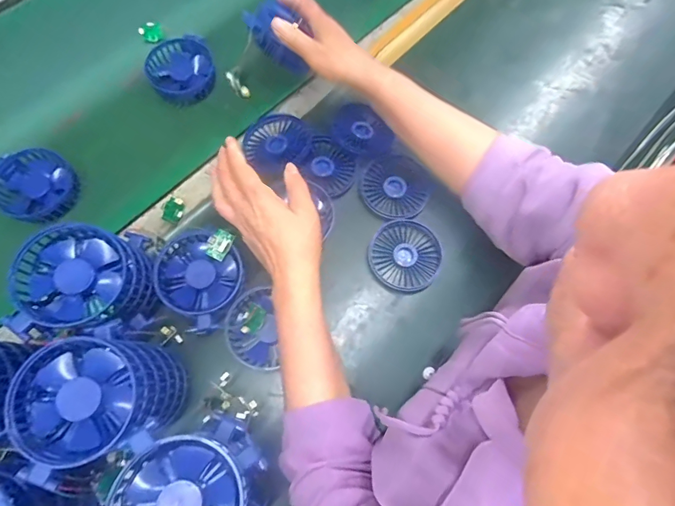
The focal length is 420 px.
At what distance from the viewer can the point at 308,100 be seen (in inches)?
22.07

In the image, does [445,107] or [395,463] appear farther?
[445,107]

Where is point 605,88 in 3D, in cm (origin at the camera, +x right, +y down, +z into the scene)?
(38.1, -23.4, 59.2)

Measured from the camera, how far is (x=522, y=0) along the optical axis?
621 millimetres

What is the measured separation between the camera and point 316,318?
388mm

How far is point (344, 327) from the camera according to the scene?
47.9 centimetres

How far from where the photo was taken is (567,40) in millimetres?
618

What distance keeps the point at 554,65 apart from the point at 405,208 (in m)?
0.327

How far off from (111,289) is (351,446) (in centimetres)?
25.6

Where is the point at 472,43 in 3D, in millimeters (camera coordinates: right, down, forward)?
(194, -301, 601)

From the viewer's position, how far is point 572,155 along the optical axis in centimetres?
56.5

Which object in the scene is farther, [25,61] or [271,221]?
[25,61]

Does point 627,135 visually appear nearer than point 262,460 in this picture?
No

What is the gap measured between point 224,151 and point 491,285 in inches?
14.59

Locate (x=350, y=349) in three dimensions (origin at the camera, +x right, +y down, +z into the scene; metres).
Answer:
(0.015, 0.110, 0.473)

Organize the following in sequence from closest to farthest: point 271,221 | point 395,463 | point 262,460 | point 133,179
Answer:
1. point 395,463
2. point 262,460
3. point 271,221
4. point 133,179

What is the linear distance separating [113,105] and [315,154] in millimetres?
296

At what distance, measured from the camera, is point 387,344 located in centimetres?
48.4

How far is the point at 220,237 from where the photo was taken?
44.3cm

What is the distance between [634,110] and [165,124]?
67.1cm

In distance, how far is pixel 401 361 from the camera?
1.589 feet

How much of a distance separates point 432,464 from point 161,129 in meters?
0.572

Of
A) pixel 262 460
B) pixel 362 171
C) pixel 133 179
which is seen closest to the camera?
pixel 262 460
